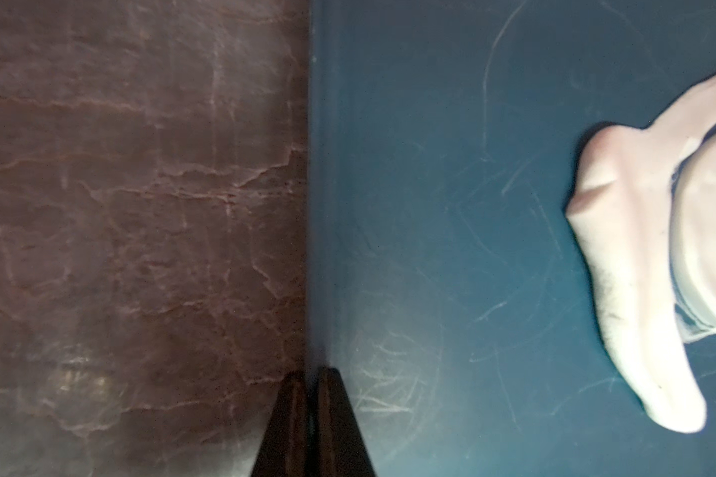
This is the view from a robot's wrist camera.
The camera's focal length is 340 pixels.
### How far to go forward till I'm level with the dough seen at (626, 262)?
2.4 cm

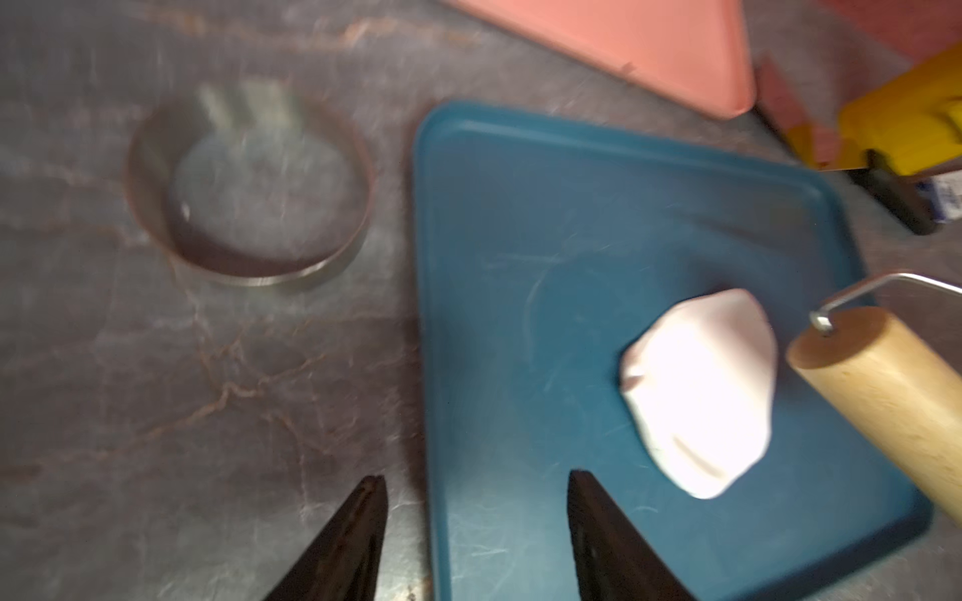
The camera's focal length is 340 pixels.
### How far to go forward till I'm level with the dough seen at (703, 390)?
9.3 cm

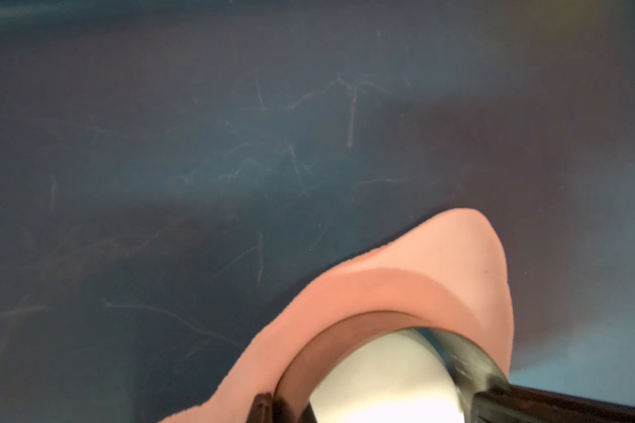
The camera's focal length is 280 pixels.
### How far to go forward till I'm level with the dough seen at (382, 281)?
2.5 cm

